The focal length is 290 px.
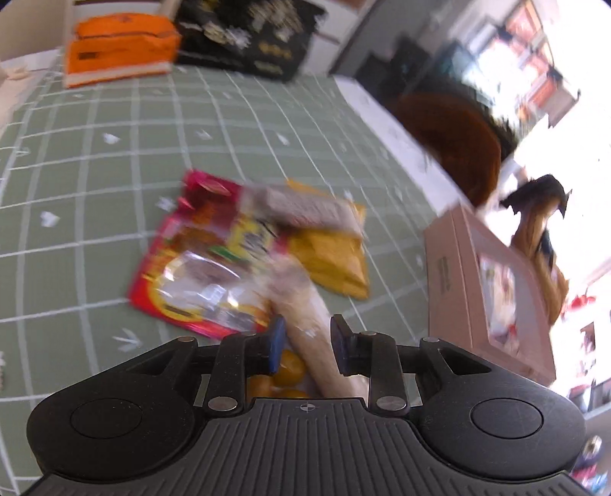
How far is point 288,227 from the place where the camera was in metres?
0.23

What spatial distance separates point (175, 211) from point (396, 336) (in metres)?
0.21

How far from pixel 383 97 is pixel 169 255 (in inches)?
88.53

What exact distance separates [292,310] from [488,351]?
6.69 inches

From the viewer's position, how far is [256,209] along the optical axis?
8.50 inches

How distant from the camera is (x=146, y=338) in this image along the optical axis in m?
0.15

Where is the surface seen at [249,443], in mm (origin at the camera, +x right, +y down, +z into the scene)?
(-11, 39, 48)

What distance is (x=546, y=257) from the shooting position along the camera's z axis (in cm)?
148.1

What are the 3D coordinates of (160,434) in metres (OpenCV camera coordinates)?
(-0.031, 0.038, 0.046)

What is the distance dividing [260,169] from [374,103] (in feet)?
1.41

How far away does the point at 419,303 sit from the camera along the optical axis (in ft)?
0.92

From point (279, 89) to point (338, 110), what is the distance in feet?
0.38

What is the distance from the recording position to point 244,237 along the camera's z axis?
206 millimetres

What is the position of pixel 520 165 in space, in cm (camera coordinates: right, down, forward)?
(167.6, -68.3, 169.5)

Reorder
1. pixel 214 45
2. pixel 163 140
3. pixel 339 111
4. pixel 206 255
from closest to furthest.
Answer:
pixel 206 255, pixel 163 140, pixel 214 45, pixel 339 111

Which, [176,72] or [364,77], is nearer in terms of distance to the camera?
[176,72]

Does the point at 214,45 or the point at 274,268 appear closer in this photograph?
the point at 274,268

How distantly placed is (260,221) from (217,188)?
0.04m

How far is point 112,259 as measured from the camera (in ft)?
0.54

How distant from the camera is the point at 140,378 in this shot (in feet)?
0.21

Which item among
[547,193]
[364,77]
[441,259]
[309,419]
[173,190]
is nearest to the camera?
[309,419]

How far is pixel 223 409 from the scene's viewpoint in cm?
5.8

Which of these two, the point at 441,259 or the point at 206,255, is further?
the point at 441,259
